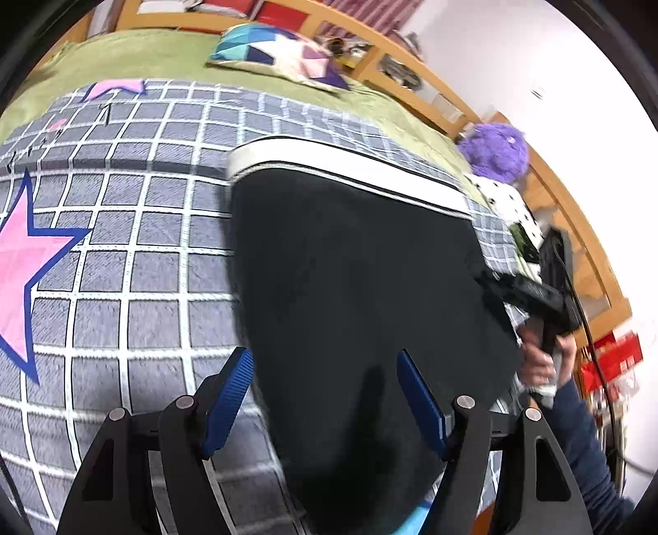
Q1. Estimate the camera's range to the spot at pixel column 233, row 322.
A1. roughly 158 mm

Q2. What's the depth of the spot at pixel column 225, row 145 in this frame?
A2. roughly 204 mm

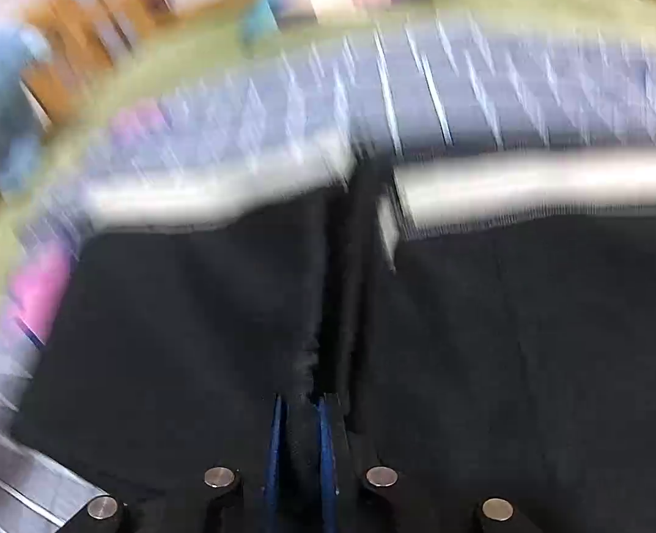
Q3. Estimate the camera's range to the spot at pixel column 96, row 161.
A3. roughly 414 mm

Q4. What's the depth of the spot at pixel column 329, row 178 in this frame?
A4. roughly 214 mm

